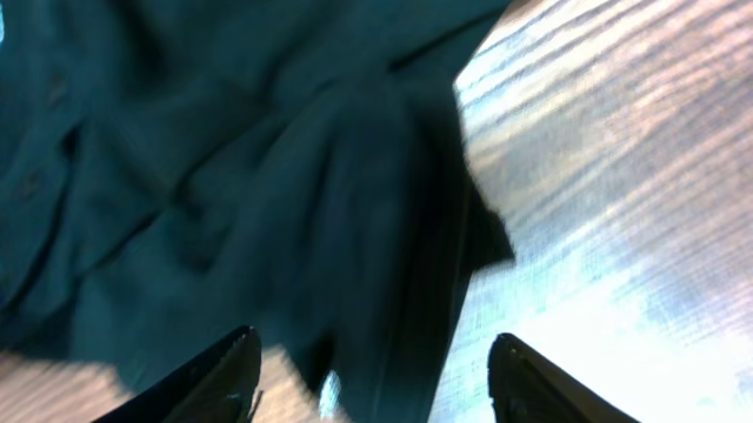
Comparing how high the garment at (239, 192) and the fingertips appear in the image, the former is higher.
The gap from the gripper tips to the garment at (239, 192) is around 0.081 m.
